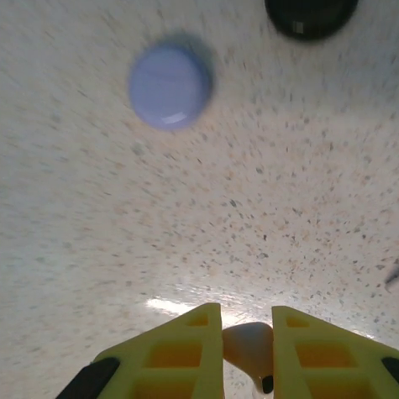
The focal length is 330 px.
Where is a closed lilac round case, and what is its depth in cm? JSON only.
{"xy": [170, 84], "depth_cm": 18.6}
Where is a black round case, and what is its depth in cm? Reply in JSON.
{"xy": [312, 11], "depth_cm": 16.7}
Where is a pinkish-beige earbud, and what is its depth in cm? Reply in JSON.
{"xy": [250, 347], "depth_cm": 8.4}
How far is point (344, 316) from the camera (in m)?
0.206
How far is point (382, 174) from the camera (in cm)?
18.9
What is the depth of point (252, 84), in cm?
19.6
